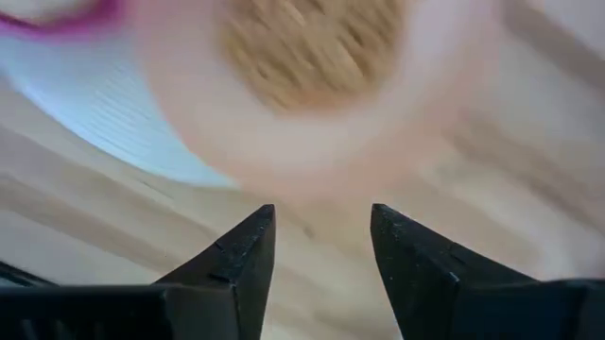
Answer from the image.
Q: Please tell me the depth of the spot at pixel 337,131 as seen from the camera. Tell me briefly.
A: The depth is 232 mm.
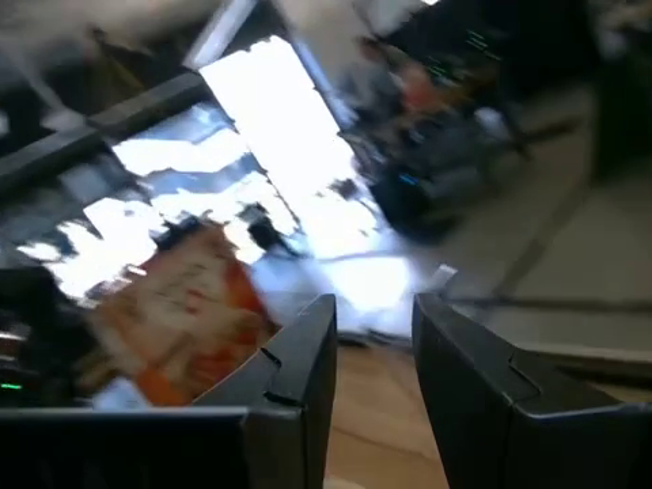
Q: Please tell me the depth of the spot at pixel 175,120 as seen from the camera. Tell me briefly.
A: The depth is 4302 mm.
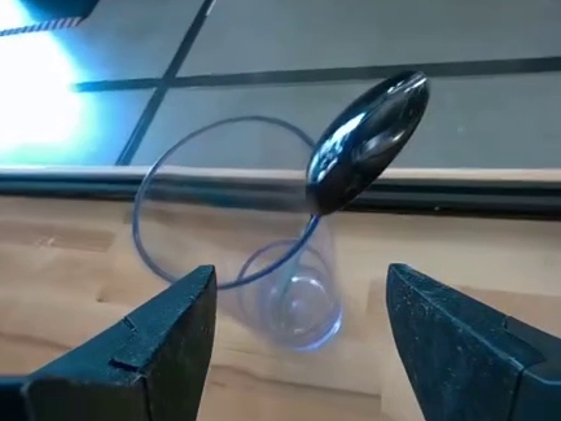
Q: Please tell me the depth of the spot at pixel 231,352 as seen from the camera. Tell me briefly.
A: The depth is 296 mm.
